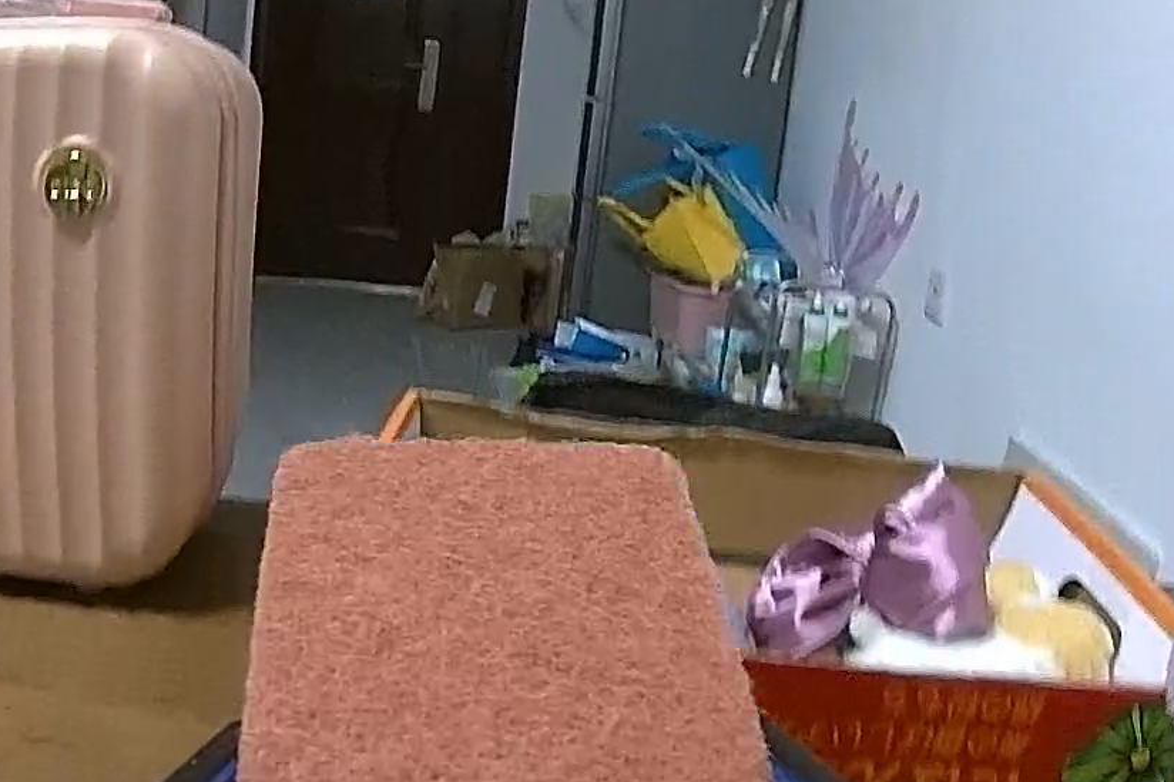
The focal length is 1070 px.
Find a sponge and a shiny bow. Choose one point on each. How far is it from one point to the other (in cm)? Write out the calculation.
Sponge: at (503, 715), depth ≈ 13.3 cm
Shiny bow: at (888, 559), depth ≈ 38.3 cm
Gap across the image ≈ 14.3 cm
Depth gap = 38.3 - 13.3 = 25.0 cm
Straight-line distance = √(gap across the image² + depth gap²) = √(14.3² + 25.0²) = 28.8 cm
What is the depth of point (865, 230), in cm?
213.0
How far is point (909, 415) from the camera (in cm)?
185.4
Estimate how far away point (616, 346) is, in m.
2.855
